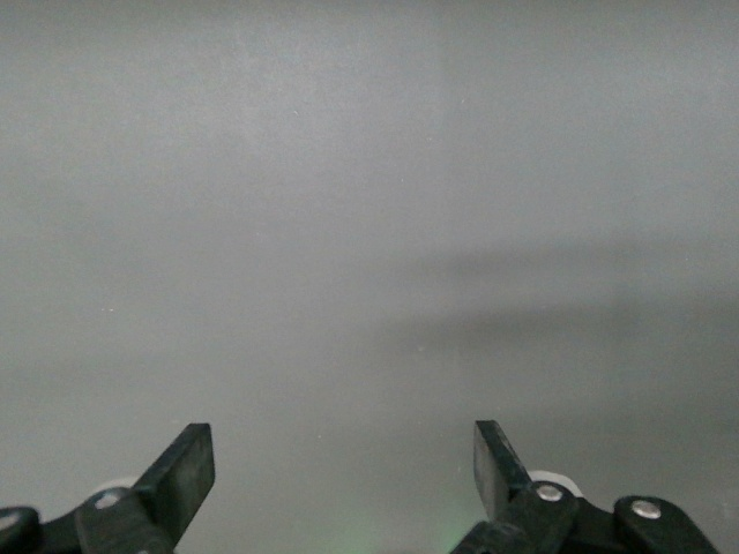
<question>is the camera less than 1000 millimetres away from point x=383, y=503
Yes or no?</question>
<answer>Yes</answer>
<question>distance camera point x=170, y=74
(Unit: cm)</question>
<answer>Depth: 48.2 centimetres.</answer>
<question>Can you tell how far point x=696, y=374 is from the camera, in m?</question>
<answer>Point x=696, y=374 sits about 0.552 metres away.</answer>
